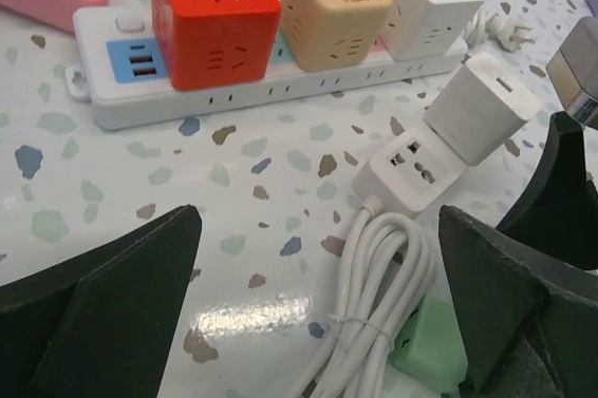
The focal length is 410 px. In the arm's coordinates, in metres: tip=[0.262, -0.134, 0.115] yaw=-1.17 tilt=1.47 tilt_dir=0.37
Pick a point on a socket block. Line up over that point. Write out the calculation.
Socket block: at (215, 7)
Where the gripper would land: (268, 296)
Error right in the image ≈ -0.054 m
Error up in the image ≈ 0.115 m
Image right, in the arm's axes = (cos(yaw), sin(yaw)) = (cos(-1.17), sin(-1.17)) = (0.390, -0.921)
Image up, in the arm's axes = (-sin(yaw), cos(yaw)) = (0.921, 0.390)
Move = error right × image right + error up × image up = -0.054 × (0.390, -0.921) + 0.115 × (0.921, 0.390) = (0.085, 0.095) m
Target = tip + move = (0.262, -0.134) + (0.085, 0.095) = (0.347, -0.039) m
Distance to move = √(0.085² + 0.095²) = 0.127 m
Lined up before moving (within 0.02 m)? 0.127 ≥ 0.02, so no
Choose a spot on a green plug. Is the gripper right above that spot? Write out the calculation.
Green plug: at (429, 353)
Where the gripper would land: (268, 296)
Error right in the image ≈ 0.084 m
Error up in the image ≈ -0.029 m
Image right, in the arm's axes = (cos(yaw), sin(yaw)) = (cos(-1.17), sin(-1.17)) = (0.390, -0.921)
Image up, in the arm's axes = (-sin(yaw), cos(yaw)) = (0.921, 0.390)
Move = error right × image right + error up × image up = 0.084 × (0.390, -0.921) + (-0.029) × (0.921, 0.390) = (0.006, -0.089) m
Target = tip + move = (0.262, -0.134) + (0.006, -0.089) = (0.268, -0.223) m
Distance to move = √(0.006² + (-0.089)²) = 0.089 m
Lined up (within 0.02 m)? 0.089 ≥ 0.02, so no
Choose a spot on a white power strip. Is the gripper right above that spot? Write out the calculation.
White power strip: at (149, 101)
Where the gripper would land: (268, 296)
Error right in the image ≈ -0.085 m
Error up in the image ≈ 0.098 m
Image right, in the arm's axes = (cos(yaw), sin(yaw)) = (cos(-1.17), sin(-1.17)) = (0.390, -0.921)
Image up, in the arm's axes = (-sin(yaw), cos(yaw)) = (0.921, 0.390)
Move = error right × image right + error up × image up = -0.085 × (0.390, -0.921) + 0.098 × (0.921, 0.390) = (0.057, 0.117) m
Target = tip + move = (0.262, -0.134) + (0.057, 0.117) = (0.319, -0.017) m
Distance to move = √(0.057² + 0.117²) = 0.130 m
Lined up (within 0.02 m)? 0.130 ≥ 0.02, so no
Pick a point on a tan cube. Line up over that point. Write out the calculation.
Tan cube: at (337, 4)
Where the gripper would land: (268, 296)
Error right in the image ≈ 0.011 m
Error up in the image ≈ 0.147 m
Image right, in the arm's axes = (cos(yaw), sin(yaw)) = (cos(-1.17), sin(-1.17)) = (0.390, -0.921)
Image up, in the arm's axes = (-sin(yaw), cos(yaw)) = (0.921, 0.390)
Move = error right × image right + error up × image up = 0.011 × (0.390, -0.921) + 0.147 × (0.921, 0.390) = (0.140, 0.047) m
Target = tip + move = (0.262, -0.134) + (0.140, 0.047) = (0.402, -0.087) m
Distance to move = √(0.140² + 0.047²) = 0.148 m
Lined up before moving (within 0.02 m)? 0.148 ≥ 0.02, so no
